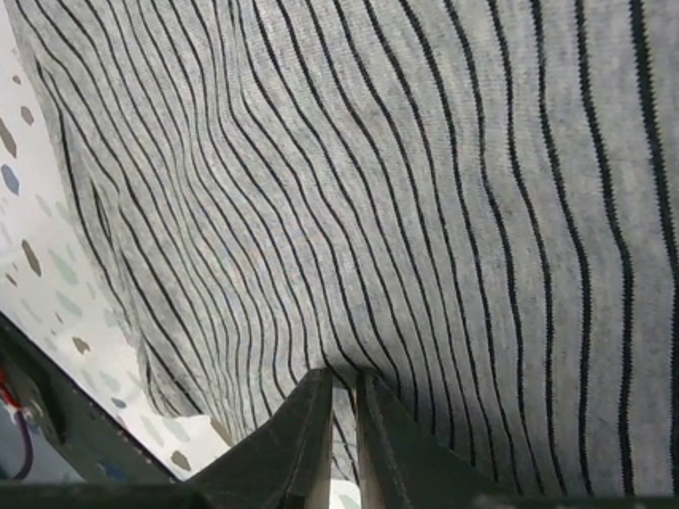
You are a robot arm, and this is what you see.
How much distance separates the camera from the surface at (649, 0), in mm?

75mm

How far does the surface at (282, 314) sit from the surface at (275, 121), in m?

0.051m

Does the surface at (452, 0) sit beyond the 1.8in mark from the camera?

yes

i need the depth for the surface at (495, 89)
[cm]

9.5cm

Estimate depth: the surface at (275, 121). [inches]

4.9in

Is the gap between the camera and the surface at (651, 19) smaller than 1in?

no

